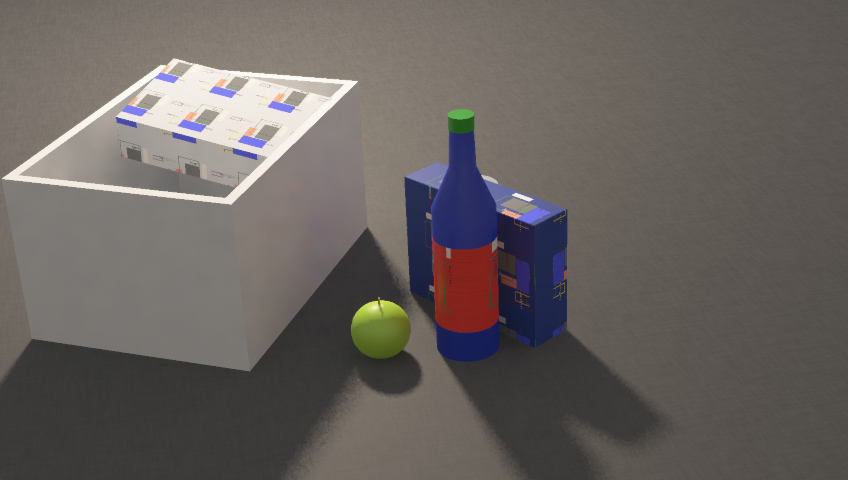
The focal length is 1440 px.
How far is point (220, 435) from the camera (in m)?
1.594
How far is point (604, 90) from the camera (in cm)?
248.9
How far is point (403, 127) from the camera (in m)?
2.376
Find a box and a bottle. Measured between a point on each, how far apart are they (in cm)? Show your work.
Box: pixel (211, 121), depth ≈ 184.3 cm
Bottle: pixel (465, 252), depth ≈ 164.6 cm
Difference in the image plane ≈ 36.0 cm
Depth difference = 184.3 − 164.6 = 19.7 cm
Straight-line distance = √(difference in the image plane² + depth difference²) = √(36.0² + 19.7²) = 41.0 cm
